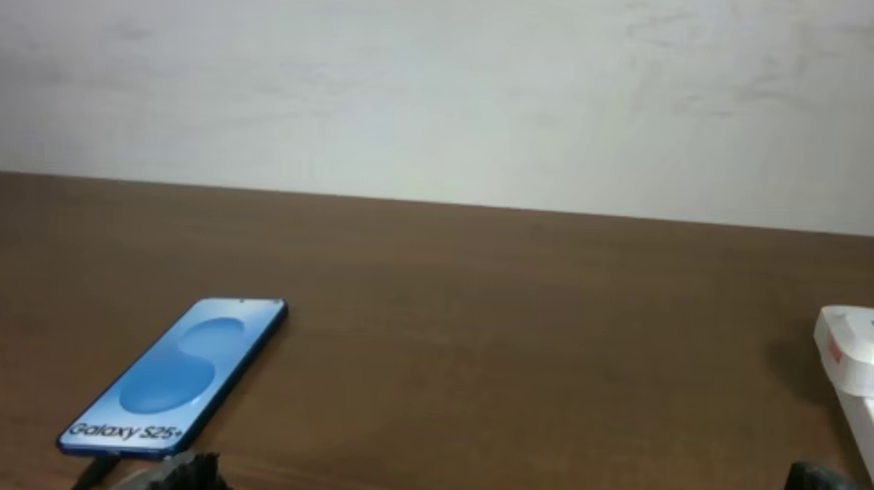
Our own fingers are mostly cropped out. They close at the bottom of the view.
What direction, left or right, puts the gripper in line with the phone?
Left.

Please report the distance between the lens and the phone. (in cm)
34.5 centimetres.

